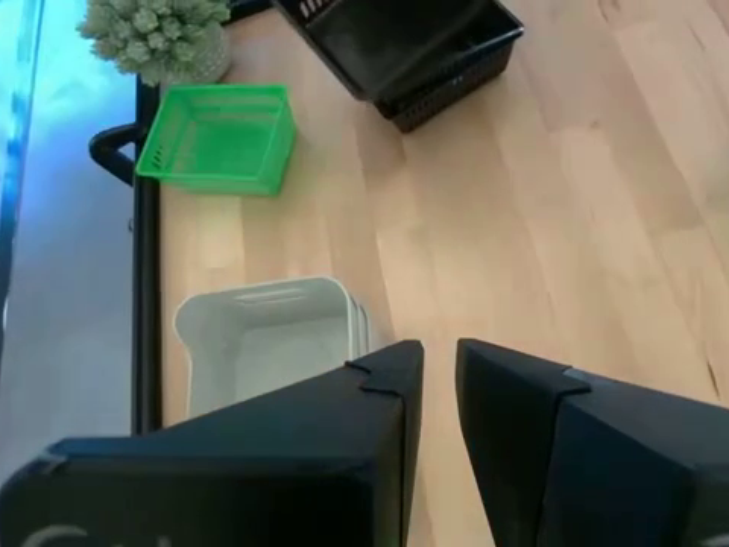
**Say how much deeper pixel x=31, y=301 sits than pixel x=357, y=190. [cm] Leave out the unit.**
107.8

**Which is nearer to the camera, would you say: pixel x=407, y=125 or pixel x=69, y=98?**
pixel x=407, y=125

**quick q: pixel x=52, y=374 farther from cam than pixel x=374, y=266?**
Yes.

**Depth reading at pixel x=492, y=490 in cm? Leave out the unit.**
8.3

